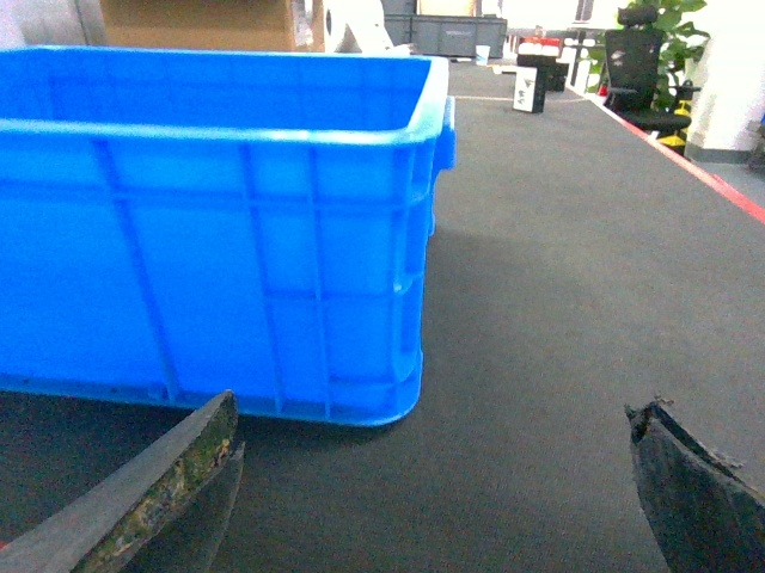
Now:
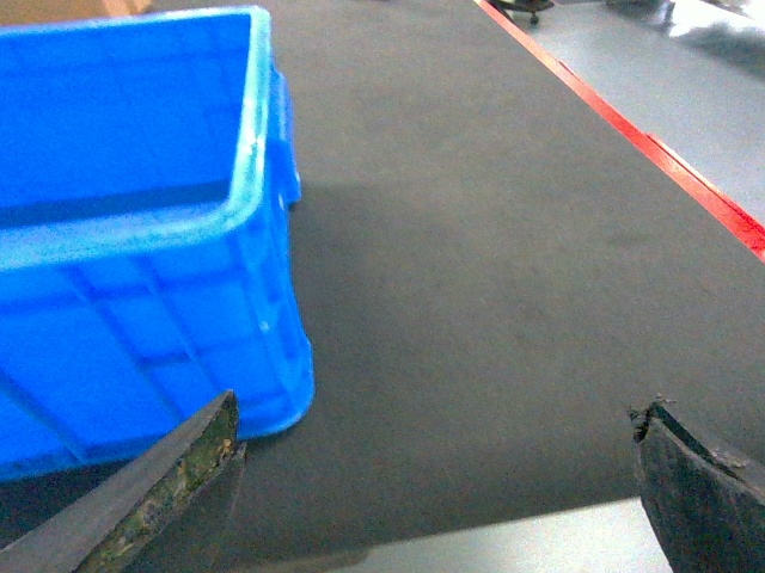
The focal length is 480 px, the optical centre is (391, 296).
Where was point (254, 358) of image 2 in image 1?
[376, 322]
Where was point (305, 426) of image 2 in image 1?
[402, 432]
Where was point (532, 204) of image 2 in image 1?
[681, 284]
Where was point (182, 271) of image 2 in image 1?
[341, 187]
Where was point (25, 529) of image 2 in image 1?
[105, 451]
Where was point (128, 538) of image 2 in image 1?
on the gripper
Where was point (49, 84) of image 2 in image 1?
[246, 99]
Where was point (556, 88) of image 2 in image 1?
[710, 194]
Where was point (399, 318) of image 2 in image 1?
[521, 355]
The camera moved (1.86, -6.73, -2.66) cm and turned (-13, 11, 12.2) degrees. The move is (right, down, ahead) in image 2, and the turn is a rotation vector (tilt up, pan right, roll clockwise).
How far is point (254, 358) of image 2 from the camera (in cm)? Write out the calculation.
Match in image 1: (376, 322)
Lens distortion: small
With the camera's turn undone = (376, 322) rotated by (13, -11, -12.2) degrees = (276, 225)
Disparity in y = 225 - 358 = -133 px
Pixels from centre = 225 - 296 = -71 px
Depth = (focal length * move down - pixels from centre * move ahead) / disparity = (480 * (-6.73) - (-71) * (-2.66)) / (-133) = (-3230.4 - 188.86) / (-133) = -3419.26 / (-133) = 25.7 cm
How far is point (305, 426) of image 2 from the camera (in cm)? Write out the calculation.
Match in image 1: (402, 432)
Lens distortion: small
With the camera's turn undone = (402, 432) rotated by (13, -11, -12.2) degrees = (327, 325)
Disparity in y = 325 - 426 = -101 px
Pixels from centre = 325 - 296 = 29 px
Depth = (focal length * move down - pixels from centre * move ahead) / disparity = (480 * (-6.73) - 29 * (-2.66)) / (-101) = (-3230.4 - (-77.14)) / (-101) = -3153.26 / (-101) = 31.2 cm
